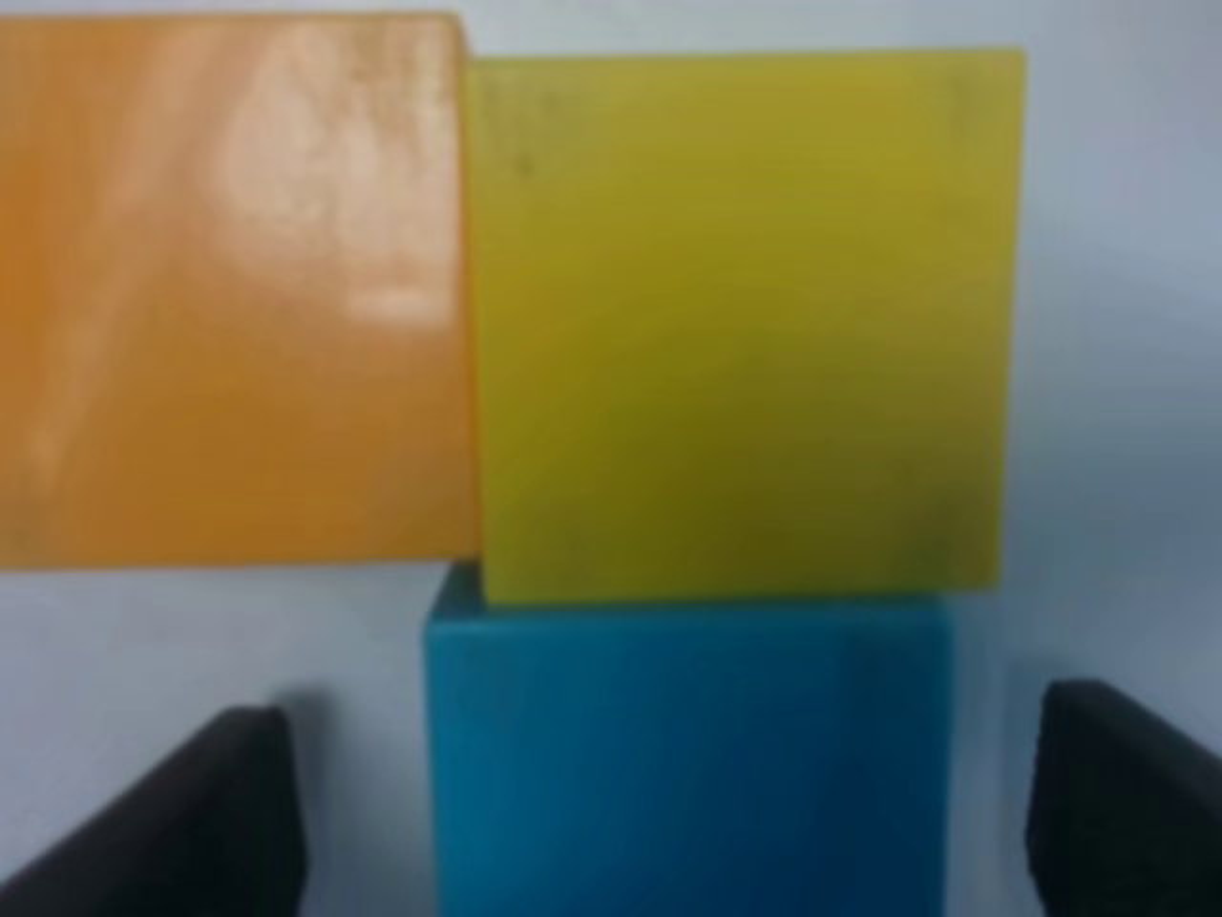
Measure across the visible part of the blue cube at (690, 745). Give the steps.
Real size ≈ 4.2 cm
Edges: (430, 745), (948, 745)
Size in pixels = 948 − 430 = 518 px
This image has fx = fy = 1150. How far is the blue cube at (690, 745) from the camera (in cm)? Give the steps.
Depth = focal length × real size / size in pixels = 1150 × 4.2 / 518 = 9.3 cm
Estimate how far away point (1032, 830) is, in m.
0.12
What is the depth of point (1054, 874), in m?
0.11
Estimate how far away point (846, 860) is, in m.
0.10
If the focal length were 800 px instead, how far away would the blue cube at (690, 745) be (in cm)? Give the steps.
Depth = focal length × real size / size in pixels = 800 × 4.2 / 518 = 6.5 cm
